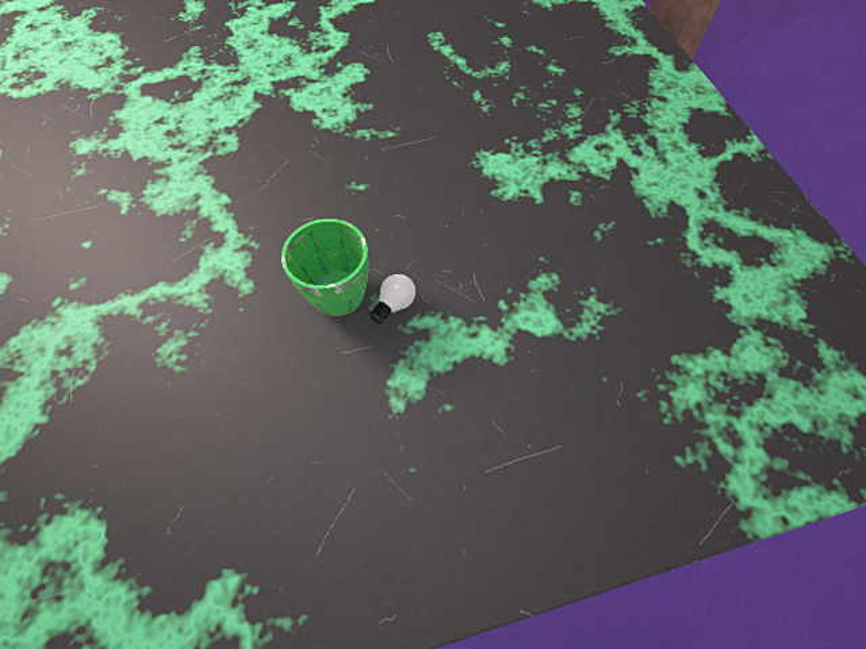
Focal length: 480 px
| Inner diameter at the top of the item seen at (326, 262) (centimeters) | 5.9 |
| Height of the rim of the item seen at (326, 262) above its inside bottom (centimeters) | 5.6 |
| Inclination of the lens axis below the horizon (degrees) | 62 |
